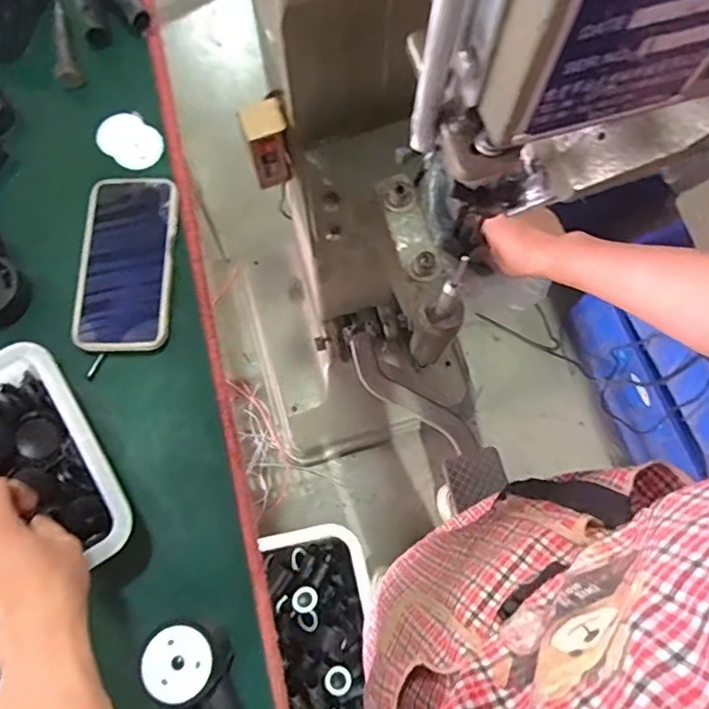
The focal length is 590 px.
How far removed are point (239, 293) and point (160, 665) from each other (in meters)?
1.131

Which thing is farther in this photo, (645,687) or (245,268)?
(245,268)

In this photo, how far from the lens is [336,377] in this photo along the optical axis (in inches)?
52.31

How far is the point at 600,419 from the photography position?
56.08 inches

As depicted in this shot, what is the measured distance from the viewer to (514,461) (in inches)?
55.02

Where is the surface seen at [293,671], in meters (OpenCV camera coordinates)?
(-0.117, 0.604, 1.115)

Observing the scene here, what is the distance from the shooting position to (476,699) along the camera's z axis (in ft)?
0.950

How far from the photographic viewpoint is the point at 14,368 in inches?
17.82

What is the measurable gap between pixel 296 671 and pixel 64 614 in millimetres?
894

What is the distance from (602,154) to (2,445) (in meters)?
0.448

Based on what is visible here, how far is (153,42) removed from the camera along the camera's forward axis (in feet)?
2.014

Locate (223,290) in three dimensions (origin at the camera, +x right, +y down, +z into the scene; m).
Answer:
(-0.347, -0.169, 1.543)

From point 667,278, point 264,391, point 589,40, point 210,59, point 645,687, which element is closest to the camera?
point 589,40

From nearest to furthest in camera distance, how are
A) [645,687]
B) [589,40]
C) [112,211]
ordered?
[589,40], [645,687], [112,211]

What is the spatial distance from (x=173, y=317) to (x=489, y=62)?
387mm

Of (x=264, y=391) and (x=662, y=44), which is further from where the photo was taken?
(x=264, y=391)

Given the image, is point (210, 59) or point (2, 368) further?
point (210, 59)

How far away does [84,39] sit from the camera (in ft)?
1.935

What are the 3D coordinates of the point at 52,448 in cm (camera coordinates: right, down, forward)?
(-22.7, 7.1, 44.1)

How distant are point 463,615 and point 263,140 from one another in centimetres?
53.1

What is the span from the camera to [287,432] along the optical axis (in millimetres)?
1347

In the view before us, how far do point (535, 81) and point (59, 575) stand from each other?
0.372 meters

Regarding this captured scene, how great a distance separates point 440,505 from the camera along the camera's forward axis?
1350 mm
